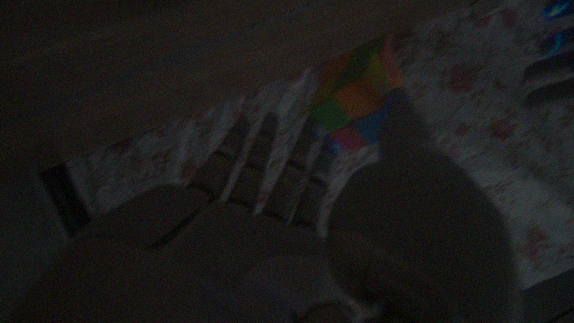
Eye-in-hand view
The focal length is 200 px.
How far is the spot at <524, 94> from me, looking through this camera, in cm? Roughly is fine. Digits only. 57
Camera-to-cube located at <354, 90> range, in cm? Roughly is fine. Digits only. 12
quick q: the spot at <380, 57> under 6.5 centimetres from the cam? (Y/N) N.
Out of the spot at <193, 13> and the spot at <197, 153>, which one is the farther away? spot at <197, 153>
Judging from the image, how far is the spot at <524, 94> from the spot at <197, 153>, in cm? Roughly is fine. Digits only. 92
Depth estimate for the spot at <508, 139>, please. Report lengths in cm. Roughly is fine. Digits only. 55
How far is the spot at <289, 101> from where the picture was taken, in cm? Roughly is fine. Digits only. 55
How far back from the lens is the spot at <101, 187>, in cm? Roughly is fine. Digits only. 53
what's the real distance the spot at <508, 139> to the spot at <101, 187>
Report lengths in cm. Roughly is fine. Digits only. 111
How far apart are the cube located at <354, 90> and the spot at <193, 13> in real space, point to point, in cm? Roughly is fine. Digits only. 20
